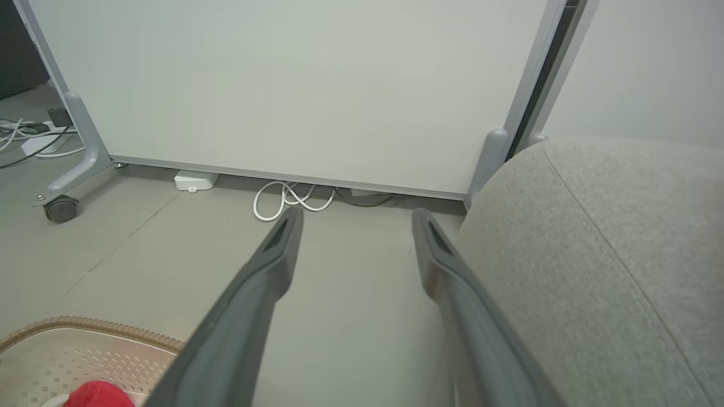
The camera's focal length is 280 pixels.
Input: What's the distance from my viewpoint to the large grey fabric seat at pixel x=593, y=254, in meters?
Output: 0.164 m
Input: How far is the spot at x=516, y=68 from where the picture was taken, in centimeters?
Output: 47.1 cm
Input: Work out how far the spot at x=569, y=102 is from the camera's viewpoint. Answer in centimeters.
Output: 49.0 cm
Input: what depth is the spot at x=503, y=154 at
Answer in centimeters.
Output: 57.9 cm
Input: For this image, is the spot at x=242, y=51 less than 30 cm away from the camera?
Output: no
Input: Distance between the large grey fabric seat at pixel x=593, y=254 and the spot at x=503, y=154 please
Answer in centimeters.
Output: 46.5 cm
